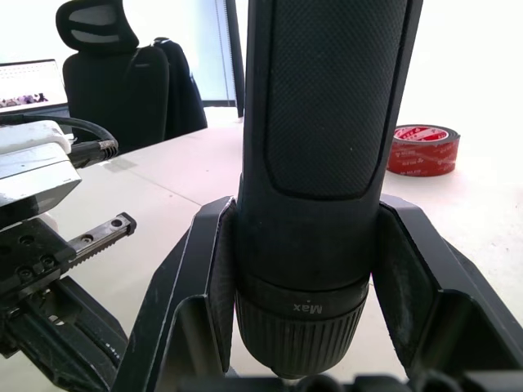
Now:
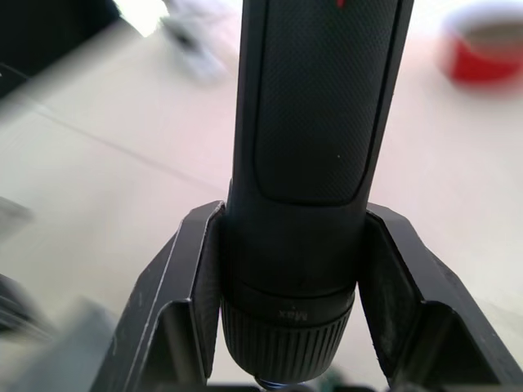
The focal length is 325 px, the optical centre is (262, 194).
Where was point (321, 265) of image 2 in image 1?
on the gripper
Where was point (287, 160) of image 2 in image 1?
moved
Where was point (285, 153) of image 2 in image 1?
moved
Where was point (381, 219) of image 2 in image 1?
on the gripper
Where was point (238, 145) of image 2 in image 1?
on the gripper
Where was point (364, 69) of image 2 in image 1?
on the gripper
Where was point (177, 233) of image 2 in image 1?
on the gripper
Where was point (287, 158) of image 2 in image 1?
moved
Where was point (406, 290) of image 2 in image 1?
on the gripper
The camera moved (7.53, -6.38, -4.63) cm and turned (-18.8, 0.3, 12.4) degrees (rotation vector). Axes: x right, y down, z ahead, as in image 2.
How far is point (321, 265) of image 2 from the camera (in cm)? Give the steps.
In image 1: it moves with the camera, so can't triangulate
Estimated depth ≈ 7.5 cm
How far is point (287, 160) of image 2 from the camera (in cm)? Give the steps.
In image 1: it moved, so can't triangulate
Estimated depth ≈ 6.7 cm
